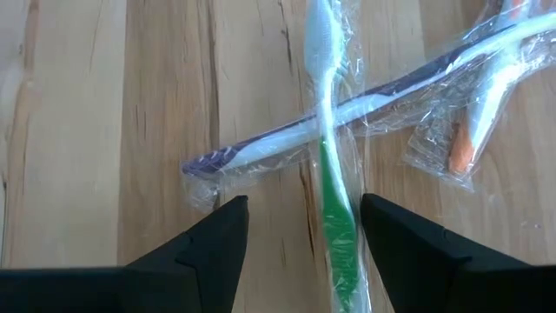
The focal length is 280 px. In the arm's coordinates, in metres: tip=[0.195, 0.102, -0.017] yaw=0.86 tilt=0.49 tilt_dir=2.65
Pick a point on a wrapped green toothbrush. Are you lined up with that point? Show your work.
Wrapped green toothbrush: at (332, 174)
Going straight down, the gripper lands at: (311, 204)
Gap right in the picture ≈ 0.007 m
Gap up in the picture ≈ 0.012 m
Picture right, in the arm's axes = (cos(yaw), sin(yaw)) = (cos(0.86), sin(0.86)) = (0.652, 0.758)
Picture up, in the arm's axes = (-sin(yaw), cos(yaw)) = (-0.758, 0.652)
Move = gap right * picture right + gap up * picture up = 0.007 * (0.652, 0.758) + 0.012 * (-0.758, 0.652) = (-0.005, 0.013) m
Goal = tip + move = (0.195, 0.102) + (-0.005, 0.013) = (0.190, 0.115) m
Length of the move = sqrt((-0.005)^2 + 0.013^2) = 0.014 m
Lined up (within 0.02 m)? 0.014 < 0.02, so yes
